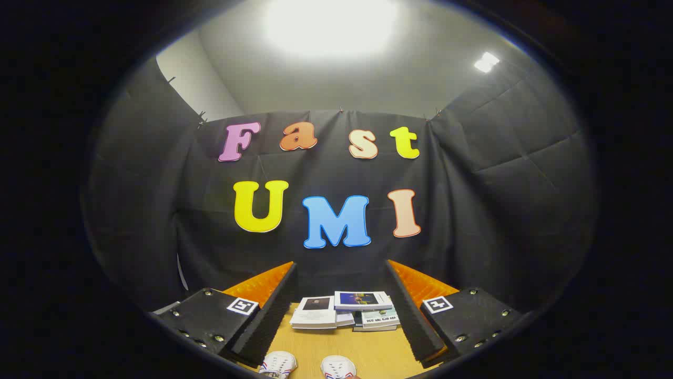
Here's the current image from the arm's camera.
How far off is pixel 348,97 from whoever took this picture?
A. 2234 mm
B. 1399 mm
A.
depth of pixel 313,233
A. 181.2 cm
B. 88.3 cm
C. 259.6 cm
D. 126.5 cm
B.
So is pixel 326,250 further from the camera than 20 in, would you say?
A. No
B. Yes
B.
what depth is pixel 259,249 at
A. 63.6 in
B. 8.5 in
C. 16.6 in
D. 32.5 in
D.
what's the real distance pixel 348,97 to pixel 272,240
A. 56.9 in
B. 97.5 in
B.
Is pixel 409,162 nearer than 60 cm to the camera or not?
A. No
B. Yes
A.
